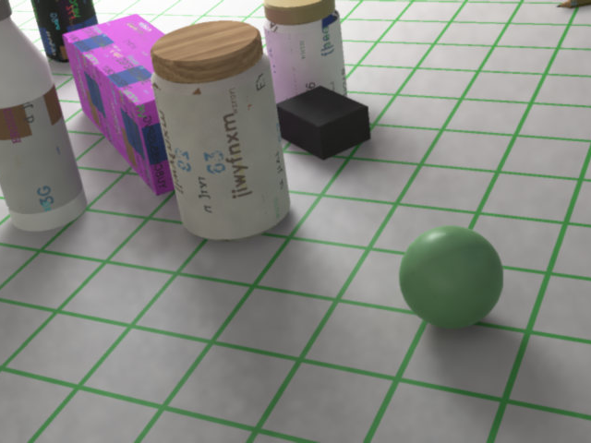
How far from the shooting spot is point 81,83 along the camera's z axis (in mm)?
801

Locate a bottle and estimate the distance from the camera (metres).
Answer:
(21,120), 0.623 metres

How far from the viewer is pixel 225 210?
0.60 meters

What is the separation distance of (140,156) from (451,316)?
29.8 cm

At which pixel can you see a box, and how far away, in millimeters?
(323,122), 696 millimeters

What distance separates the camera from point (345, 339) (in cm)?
52.3

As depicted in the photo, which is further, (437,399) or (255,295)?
(255,295)

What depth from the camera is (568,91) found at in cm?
75.3

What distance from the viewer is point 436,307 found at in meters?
0.49

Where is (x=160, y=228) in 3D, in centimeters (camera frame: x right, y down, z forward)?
(-9.6, 0.5, 65.1)

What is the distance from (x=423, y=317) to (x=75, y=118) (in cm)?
44.9

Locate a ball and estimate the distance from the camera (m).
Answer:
(451, 277), 0.486 m

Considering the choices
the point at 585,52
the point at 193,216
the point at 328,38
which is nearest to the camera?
the point at 193,216

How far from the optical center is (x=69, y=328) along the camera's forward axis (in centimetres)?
56.4

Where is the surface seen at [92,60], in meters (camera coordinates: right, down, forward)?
(-0.163, -0.130, 0.739)

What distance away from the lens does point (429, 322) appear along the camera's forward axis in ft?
1.66

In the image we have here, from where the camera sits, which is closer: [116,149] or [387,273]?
[387,273]

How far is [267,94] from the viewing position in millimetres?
585

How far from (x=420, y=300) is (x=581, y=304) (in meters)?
0.10

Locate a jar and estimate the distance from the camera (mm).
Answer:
(304, 46), 736 mm

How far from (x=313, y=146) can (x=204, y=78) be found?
16.8cm
